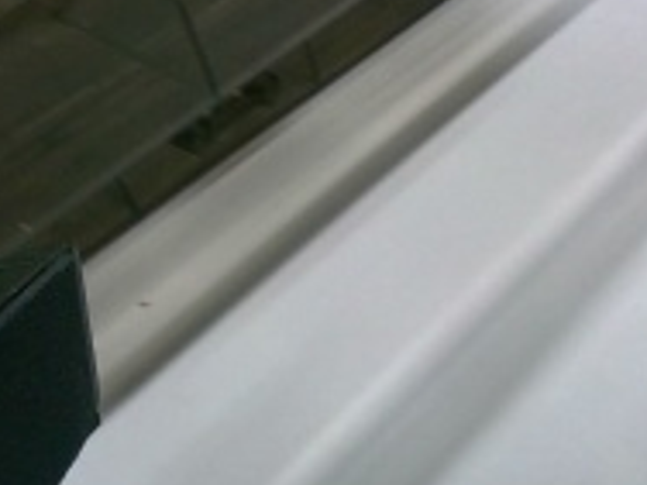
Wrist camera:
Of the spot at (349, 390) and the spot at (252, 256), the lower depth value goes to the spot at (349, 390).
Between the spot at (459, 197) and the spot at (400, 328), the distance is 45 mm.
The z-distance from the camera to the spot at (49, 466) is 83 mm.
Of the spot at (476, 36) and the spot at (400, 328), the camera is closer to the spot at (400, 328).
Comparing the spot at (5, 297) and the spot at (459, 197), the smaller distance from the camera belongs to the spot at (5, 297).
